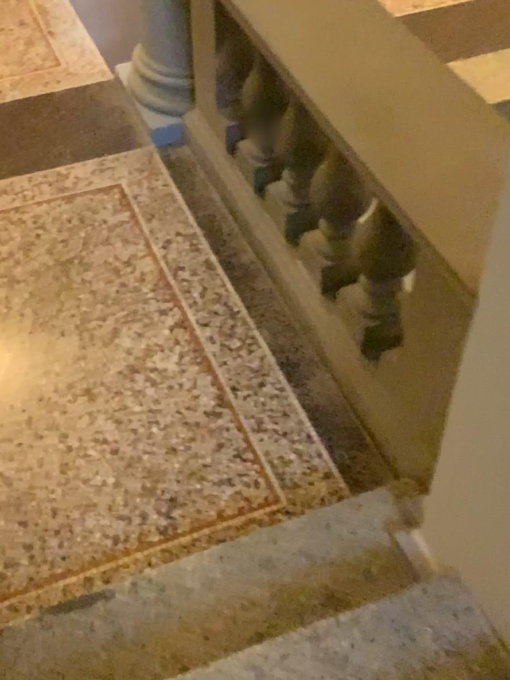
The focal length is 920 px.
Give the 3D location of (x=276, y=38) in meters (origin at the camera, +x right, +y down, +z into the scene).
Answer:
(0.06, -0.78, 2.39)

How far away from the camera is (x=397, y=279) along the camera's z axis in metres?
2.46

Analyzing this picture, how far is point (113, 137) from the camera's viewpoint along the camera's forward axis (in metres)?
3.64

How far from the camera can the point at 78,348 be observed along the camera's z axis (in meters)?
2.86

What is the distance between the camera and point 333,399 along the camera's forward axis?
2.68m

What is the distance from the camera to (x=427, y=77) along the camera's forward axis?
2257 millimetres

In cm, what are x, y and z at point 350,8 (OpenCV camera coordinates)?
(26, -90, 250)

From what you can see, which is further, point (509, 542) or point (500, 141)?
point (500, 141)

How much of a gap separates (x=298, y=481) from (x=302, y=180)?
97 cm

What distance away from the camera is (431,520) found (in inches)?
78.5

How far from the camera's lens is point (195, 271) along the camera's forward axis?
3.10 m

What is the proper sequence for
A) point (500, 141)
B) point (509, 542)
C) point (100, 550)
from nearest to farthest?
point (509, 542), point (500, 141), point (100, 550)

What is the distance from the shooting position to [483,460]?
1.71 m

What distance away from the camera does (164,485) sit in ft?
8.21

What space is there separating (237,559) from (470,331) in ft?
2.94

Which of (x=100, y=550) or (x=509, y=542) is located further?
(x=100, y=550)

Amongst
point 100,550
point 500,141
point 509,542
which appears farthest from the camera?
point 100,550

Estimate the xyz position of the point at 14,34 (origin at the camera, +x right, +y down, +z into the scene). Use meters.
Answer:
(-1.14, -1.45, 4.33)

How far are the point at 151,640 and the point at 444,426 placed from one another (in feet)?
2.60

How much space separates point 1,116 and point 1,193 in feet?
1.73

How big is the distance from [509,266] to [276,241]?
1.62 m

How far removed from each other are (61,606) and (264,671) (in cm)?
58
